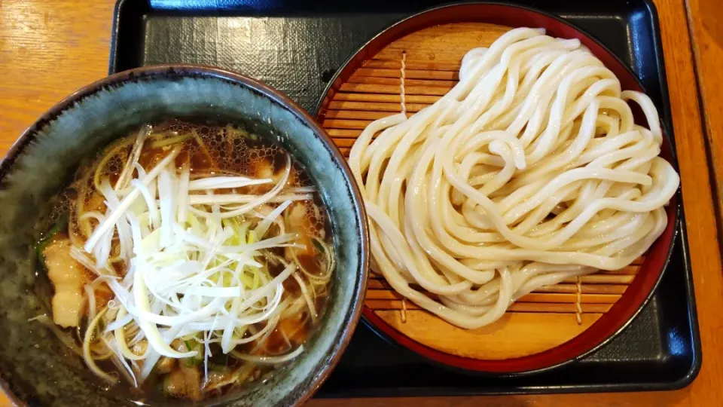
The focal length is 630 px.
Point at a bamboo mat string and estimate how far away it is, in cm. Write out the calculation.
Location: (402, 82)
Endpoints: (403, 112), (404, 51)
Apparent size = sqrt((404 - 403)**2 + (112 - 51)**2) = 61 px
Physical size ~ 4.0 cm
Distance = focal length * physical size / apparent size = 630 * 4.0 / 61 = 41.3 cm
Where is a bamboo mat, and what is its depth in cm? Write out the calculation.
Location: (423, 90)
Endpoints: (382, 50), (534, 353)
Apparent size = sqrt((534 - 382)**2 + (353 - 50)**2) = 339 px
Physical size ~ 21.1 cm
Distance = focal length * physical size / apparent size = 630 * 21.1 / 339 = 39.2 cm
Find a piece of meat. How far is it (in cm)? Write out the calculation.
Location: (65, 283)
Endpoints: (58, 239), (71, 325)
Apparent size = sqrt((71 - 58)**2 + (325 - 239)**2) = 87 px
Physical size ~ 4.2 cm
Distance = focal length * physical size / apparent size = 630 * 4.2 / 87 = 30.4 cm
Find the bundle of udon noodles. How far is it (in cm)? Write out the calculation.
Location: (512, 179)
Endpoints: (372, 247), (654, 111)
Apparent size = sqrt((654 - 372)**2 + (247 - 111)**2) = 313 px
Physical size ~ 19.2 cm
Distance = focal length * physical size / apparent size = 630 * 19.2 / 313 = 38.6 cm
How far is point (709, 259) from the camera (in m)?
0.412
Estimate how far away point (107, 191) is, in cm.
31.2
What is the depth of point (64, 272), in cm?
30.4
